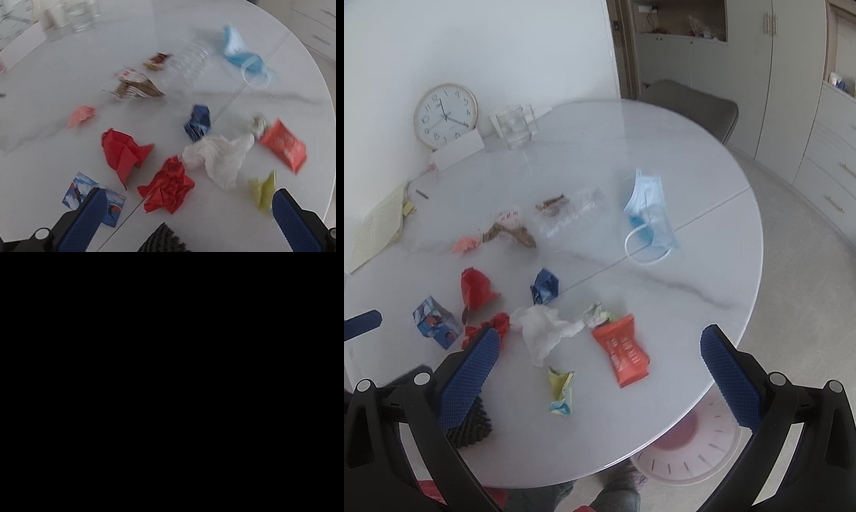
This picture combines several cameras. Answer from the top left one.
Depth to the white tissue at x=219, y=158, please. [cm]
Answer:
Depth: 29.6 cm.
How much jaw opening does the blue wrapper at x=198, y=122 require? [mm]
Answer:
Close to 38 mm.
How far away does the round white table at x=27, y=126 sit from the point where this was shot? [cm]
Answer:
Depth: 35.4 cm.
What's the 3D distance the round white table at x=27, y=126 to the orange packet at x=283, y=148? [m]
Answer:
Estimated: 0.517 m.
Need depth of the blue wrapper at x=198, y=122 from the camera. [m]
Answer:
About 0.320 m.
